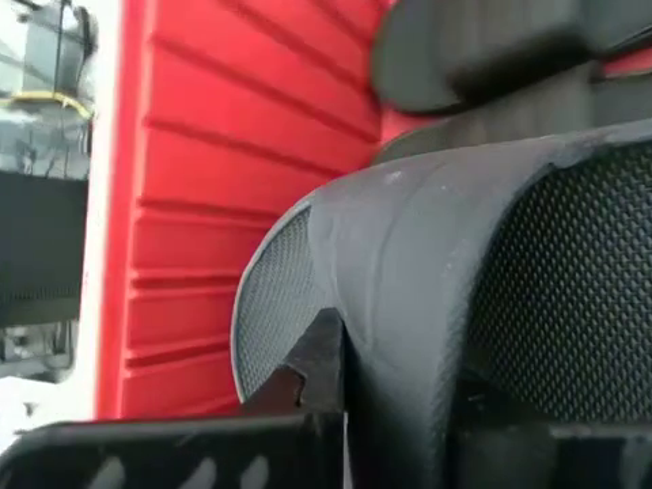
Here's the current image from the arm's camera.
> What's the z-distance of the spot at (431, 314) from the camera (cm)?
About 7.0 centimeters.
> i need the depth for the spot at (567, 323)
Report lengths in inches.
About 4.0 inches.
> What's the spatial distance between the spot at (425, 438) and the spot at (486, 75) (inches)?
About 9.2 inches.
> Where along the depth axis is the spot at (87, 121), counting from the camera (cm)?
About 211.0 centimeters.
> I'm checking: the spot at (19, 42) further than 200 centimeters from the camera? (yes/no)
Yes.
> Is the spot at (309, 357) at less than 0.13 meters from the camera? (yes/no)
Yes.
